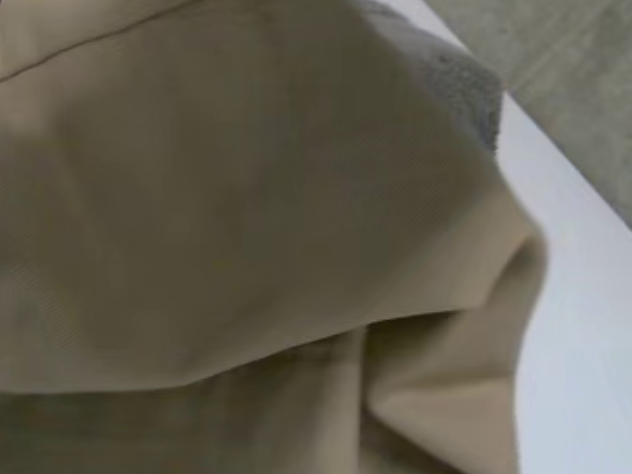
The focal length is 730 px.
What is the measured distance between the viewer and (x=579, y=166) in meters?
0.69

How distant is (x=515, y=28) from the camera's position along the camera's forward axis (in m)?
0.70

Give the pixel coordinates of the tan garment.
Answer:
(204, 278)

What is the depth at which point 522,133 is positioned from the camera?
0.63m

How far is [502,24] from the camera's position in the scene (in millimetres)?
711

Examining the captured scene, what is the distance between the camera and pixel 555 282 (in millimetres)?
478

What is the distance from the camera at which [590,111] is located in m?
0.68
